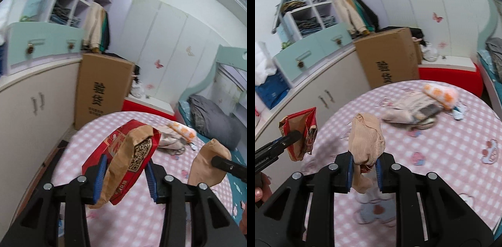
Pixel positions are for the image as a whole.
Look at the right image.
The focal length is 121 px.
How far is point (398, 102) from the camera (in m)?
0.334
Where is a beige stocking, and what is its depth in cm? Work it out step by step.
Pixel: (367, 138)
Endpoints: (351, 153), (381, 154)
Size in the image = √((381 − 351)² + (154 − 153)²) = 30 px
Actual size ≈ 2.6 cm
Depth = focal length × actual size / size in the image = 121 × 2.6 / 30 = 10.5 cm
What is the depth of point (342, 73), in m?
0.945
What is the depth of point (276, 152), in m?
0.131
